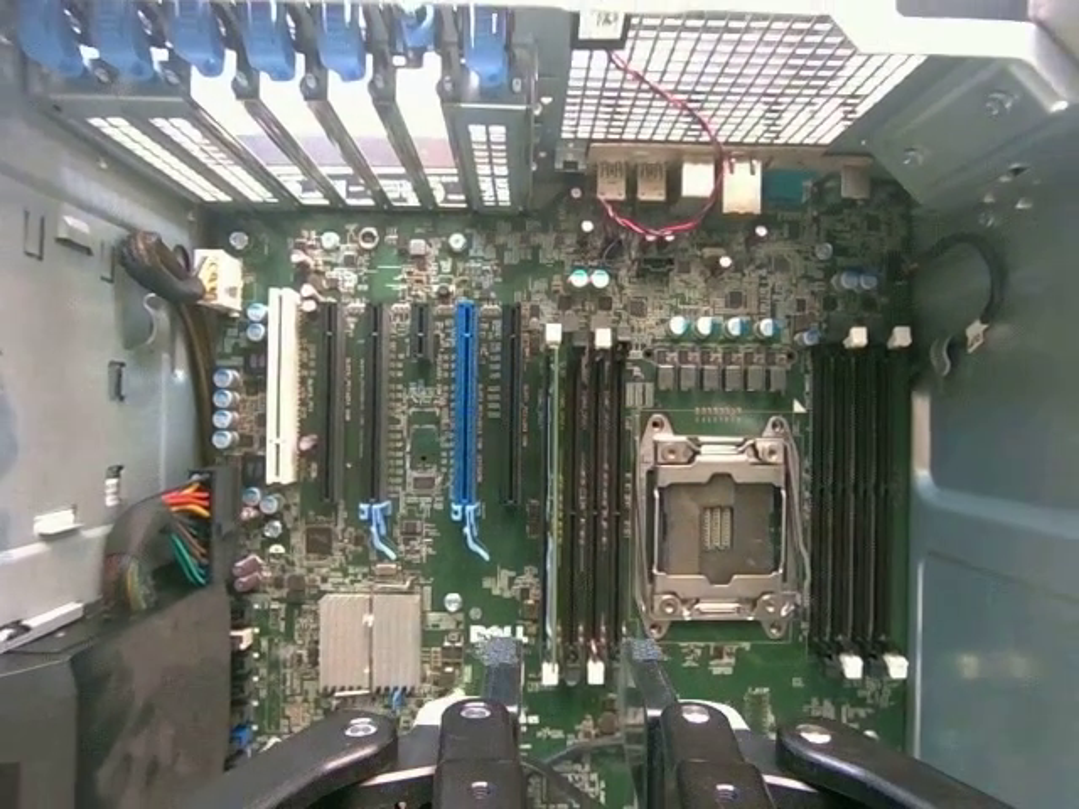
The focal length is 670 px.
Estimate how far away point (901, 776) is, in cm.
8.7
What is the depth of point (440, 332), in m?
0.310
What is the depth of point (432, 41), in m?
0.192
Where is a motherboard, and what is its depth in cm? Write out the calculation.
Pixel: (530, 428)
Endpoints: (558, 200), (571, 743)
Span in the image = sqrt((571 - 558)^2 + (743 - 200)^2) = 543 px
True span: about 25.5 cm
Distance = focal length * true span / span in the image = 670 * 25.5 / 543 = 31.5 cm
